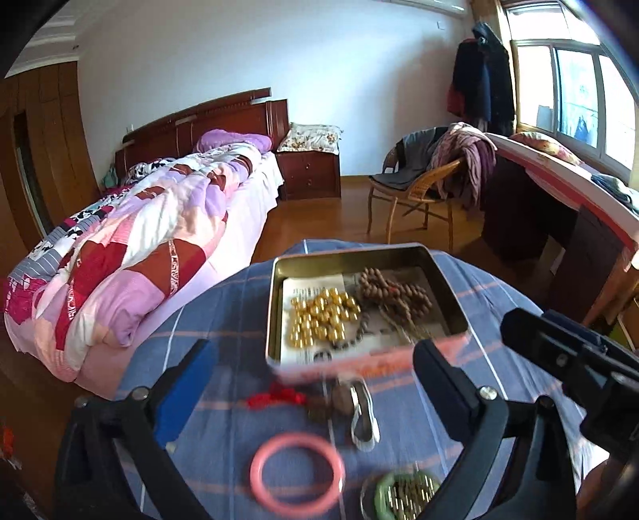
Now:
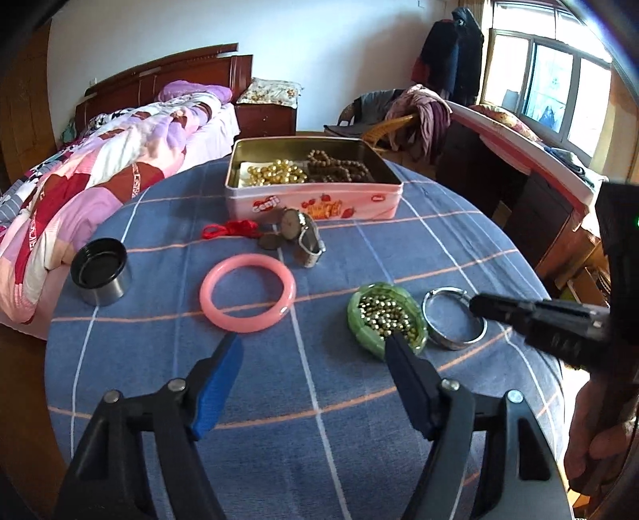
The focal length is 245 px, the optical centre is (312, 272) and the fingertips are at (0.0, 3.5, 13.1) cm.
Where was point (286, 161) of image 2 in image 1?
[335, 288]
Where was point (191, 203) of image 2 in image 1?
[231, 342]
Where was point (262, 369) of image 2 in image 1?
out of view
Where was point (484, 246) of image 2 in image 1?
[545, 376]
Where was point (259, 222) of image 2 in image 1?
[307, 386]
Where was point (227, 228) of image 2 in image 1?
[273, 395]
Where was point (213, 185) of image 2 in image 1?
[254, 315]
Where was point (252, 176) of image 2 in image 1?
[297, 312]
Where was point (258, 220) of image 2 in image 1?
[306, 385]
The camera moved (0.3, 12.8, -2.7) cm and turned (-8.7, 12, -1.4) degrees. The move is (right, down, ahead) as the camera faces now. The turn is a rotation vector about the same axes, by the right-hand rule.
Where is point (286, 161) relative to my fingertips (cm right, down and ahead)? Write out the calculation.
Same point in image 1: (335, 288)
Lens distortion: too large to triangulate
Depth ~ 30.3 cm
Right of the camera ~ -3.4 cm
Down from the camera ~ -14.9 cm
Offset = (right, down, depth) - fingertips = (-3.4, -14.9, 30.3) - (0.0, 3.5, 13.1) = (-3.4, -18.4, 17.2) cm
Between the fingers? no
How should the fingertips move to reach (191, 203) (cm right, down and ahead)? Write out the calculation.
Same point in image 1: (231, 342)
Lens distortion: too large to triangulate
Depth ~ 27.4 cm
Right of the camera ~ -15.2 cm
Down from the camera ~ -8.8 cm
Offset = (right, down, depth) - fingertips = (-15.2, -8.8, 27.4) - (0.0, 3.5, 13.1) = (-15.2, -12.3, 14.3) cm
Between the fingers? no
